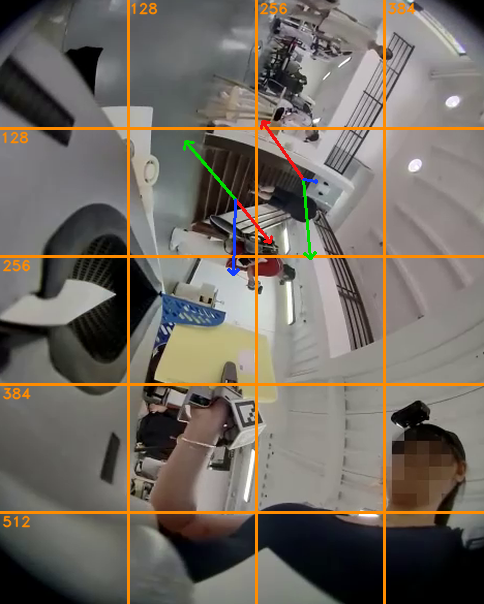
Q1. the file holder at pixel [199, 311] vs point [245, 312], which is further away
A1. Point [245, 312].

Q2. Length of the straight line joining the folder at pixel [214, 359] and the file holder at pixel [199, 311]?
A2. Approximately 0.17 m.

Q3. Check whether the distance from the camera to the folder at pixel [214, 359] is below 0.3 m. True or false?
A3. False.

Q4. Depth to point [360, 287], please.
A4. Approximately 5.01 m.

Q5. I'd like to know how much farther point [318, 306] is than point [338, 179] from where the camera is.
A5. Approximately 0.88 m.

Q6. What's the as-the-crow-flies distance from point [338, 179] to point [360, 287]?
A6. Approximately 4.83 m.

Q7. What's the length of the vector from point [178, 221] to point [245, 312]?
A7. Approximately 2.19 m.

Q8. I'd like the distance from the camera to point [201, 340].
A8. Approximately 0.43 m.

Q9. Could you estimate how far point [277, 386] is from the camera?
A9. Approximately 2.74 m.

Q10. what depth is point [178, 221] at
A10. Approximately 1.78 m.

